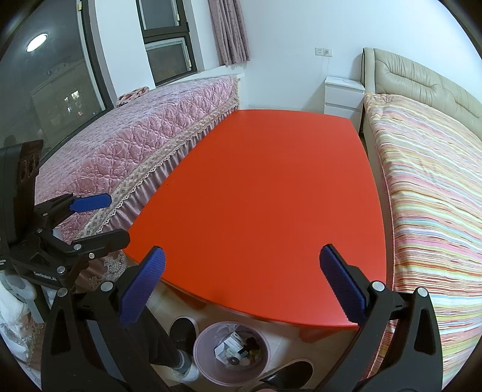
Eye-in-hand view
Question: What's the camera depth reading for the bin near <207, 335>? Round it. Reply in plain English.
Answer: Close to 42 centimeters.

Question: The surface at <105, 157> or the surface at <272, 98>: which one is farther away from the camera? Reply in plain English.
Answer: The surface at <272, 98> is deeper.

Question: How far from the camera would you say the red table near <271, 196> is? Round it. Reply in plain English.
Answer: The camera is 38 centimeters from the red table near <271, 196>.

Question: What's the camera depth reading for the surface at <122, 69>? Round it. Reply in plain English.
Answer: Looks like 77 centimeters.

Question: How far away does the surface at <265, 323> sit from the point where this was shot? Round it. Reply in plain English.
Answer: About 57 centimeters.

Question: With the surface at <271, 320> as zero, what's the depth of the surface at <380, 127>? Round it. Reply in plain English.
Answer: The surface at <380, 127> is farther by 48 centimeters.

